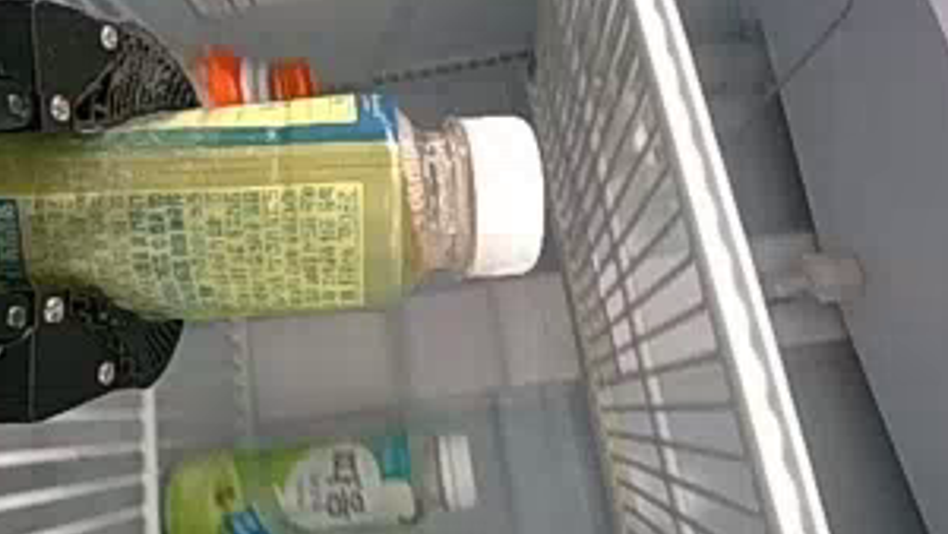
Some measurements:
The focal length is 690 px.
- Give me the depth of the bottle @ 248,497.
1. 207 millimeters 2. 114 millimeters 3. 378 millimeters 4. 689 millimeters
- 3
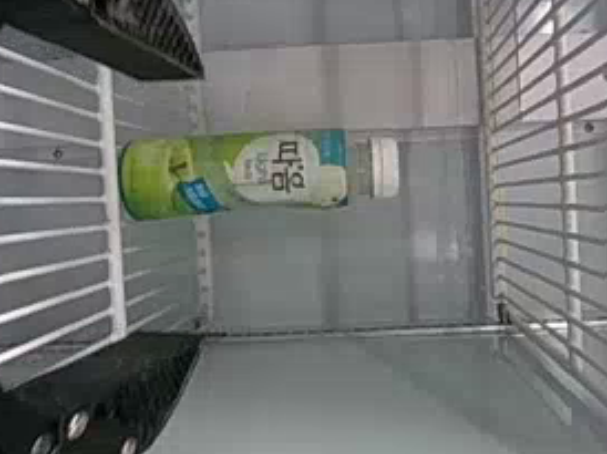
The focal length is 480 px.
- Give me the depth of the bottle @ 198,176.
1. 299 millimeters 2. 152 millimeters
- 1
